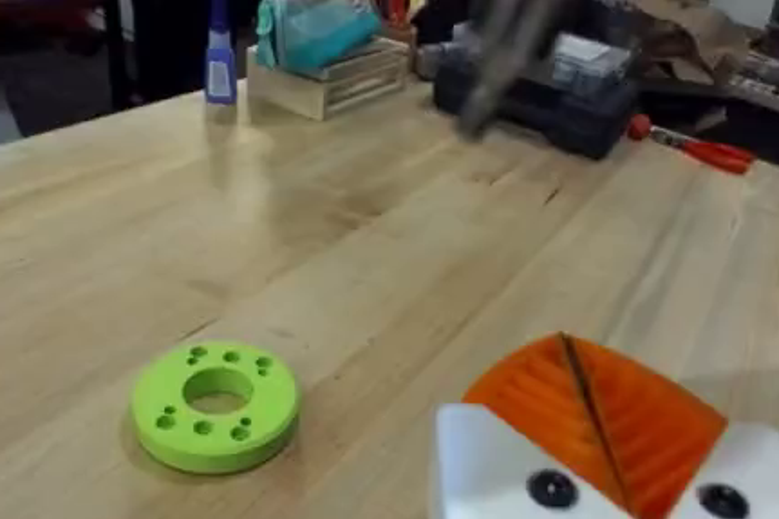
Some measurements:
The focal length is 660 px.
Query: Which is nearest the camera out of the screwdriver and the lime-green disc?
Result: the lime-green disc
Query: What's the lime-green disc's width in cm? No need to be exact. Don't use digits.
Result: nine centimetres
